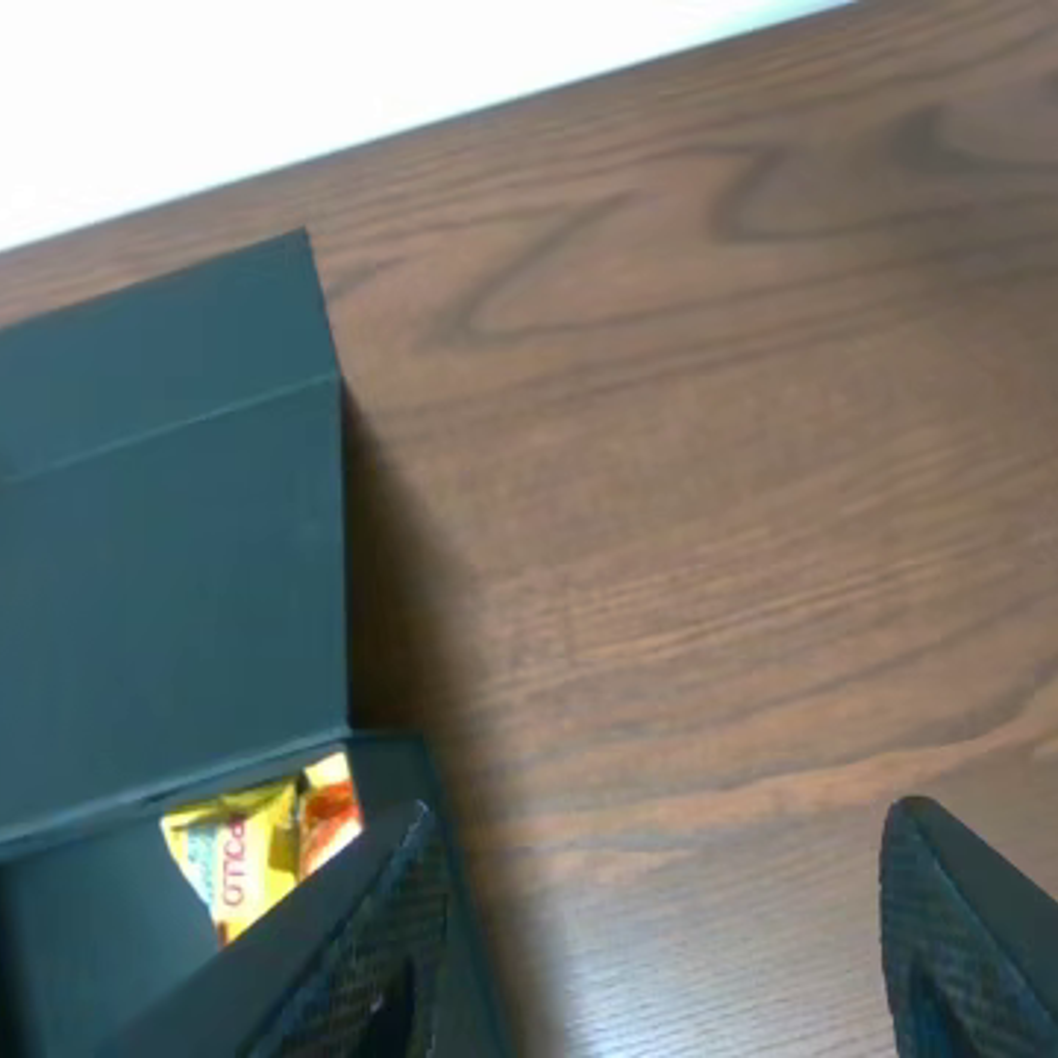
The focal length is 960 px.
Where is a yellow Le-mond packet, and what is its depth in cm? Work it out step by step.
Pixel: (230, 836)
Opposite edges: (189, 880), (299, 849)
Apparent size = √((299 - 189)² + (880 - 849)²) = 114 px
Actual size ≈ 4.2 cm
Distance = focal length · actual size / apparent size = 960 · 4.2 / 114 = 35.4 cm
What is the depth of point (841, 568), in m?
0.40
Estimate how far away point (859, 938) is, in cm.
37.1
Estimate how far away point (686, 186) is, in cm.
44.0
